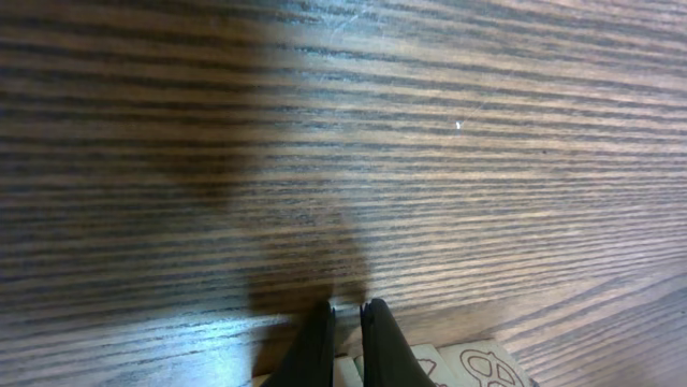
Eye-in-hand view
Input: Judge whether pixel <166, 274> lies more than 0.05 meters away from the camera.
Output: Yes
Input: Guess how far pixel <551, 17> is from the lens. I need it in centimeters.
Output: Looks like 8.2 centimeters.
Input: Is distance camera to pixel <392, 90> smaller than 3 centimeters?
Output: No
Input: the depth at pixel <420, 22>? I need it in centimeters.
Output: Close to 7.2 centimeters.
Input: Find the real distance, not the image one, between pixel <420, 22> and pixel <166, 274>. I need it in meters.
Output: Close to 0.078 meters.
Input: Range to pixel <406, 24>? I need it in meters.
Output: Close to 0.071 meters.
